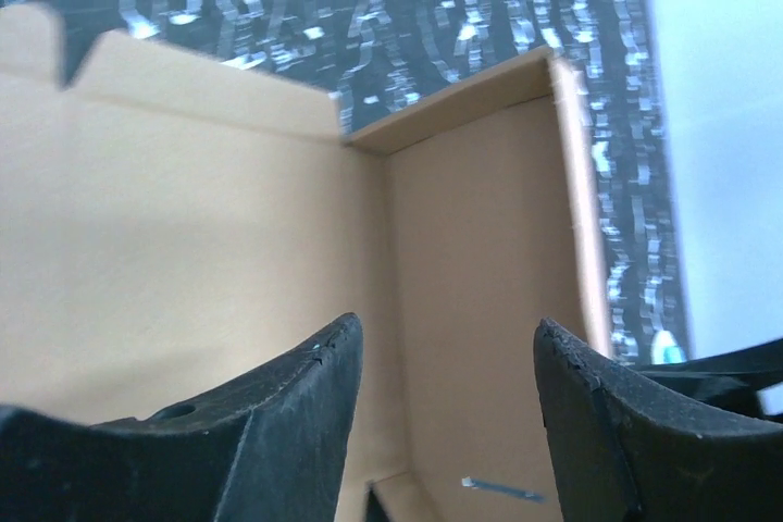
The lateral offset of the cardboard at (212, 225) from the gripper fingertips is four inches to the left.
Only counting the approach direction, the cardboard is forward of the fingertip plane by three inches.
